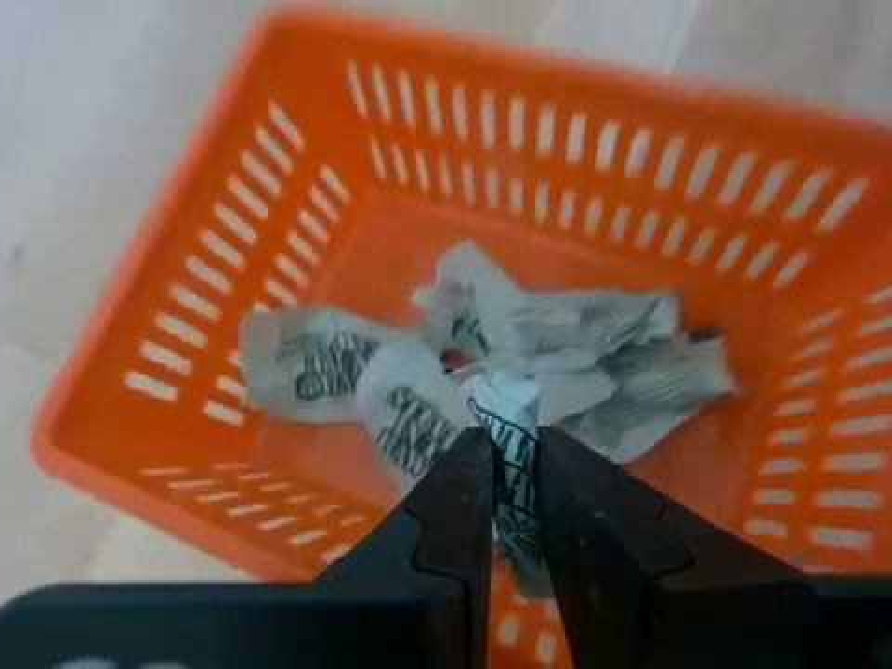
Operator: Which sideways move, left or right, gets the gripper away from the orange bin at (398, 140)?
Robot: Right
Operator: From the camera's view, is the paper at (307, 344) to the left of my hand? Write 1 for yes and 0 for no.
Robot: 1
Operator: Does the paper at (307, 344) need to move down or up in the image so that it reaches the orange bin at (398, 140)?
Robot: Up
